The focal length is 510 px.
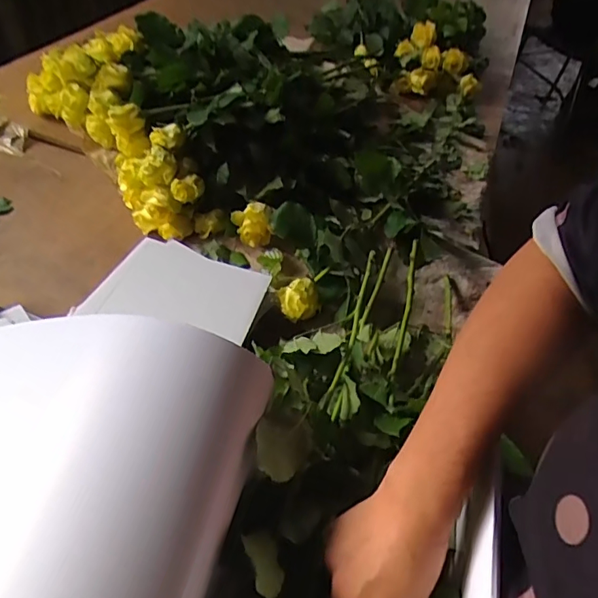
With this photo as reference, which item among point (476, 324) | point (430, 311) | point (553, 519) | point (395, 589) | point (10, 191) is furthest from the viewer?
point (10, 191)

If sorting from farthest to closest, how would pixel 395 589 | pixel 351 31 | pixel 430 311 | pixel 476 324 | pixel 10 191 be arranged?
pixel 351 31, pixel 10 191, pixel 430 311, pixel 476 324, pixel 395 589

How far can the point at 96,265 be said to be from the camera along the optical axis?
64.9 cm

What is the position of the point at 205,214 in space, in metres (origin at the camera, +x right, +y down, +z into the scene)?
(-0.125, -0.114, 0.685)

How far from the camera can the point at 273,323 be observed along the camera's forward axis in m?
0.58

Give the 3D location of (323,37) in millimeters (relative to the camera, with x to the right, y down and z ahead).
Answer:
(61, -645, 1255)

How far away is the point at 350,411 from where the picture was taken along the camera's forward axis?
1.448ft

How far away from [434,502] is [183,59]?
29.07 inches

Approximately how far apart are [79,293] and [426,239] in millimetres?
436

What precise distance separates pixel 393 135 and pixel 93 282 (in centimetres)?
57.4

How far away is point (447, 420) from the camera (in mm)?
314

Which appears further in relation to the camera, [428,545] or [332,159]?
[332,159]

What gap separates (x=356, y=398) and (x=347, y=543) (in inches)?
5.18

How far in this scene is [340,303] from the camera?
62.7cm

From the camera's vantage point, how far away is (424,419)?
1.060 ft

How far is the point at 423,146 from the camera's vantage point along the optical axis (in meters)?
0.91

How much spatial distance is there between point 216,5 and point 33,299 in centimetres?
87.1

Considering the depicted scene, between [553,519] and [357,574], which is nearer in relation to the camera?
[553,519]

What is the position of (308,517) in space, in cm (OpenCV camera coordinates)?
(0.7, 16.1, 37.5)

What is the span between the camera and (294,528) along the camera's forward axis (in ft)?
1.22

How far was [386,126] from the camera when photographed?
36.98 inches

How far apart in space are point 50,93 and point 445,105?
0.70m

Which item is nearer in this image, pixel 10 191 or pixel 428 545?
pixel 428 545
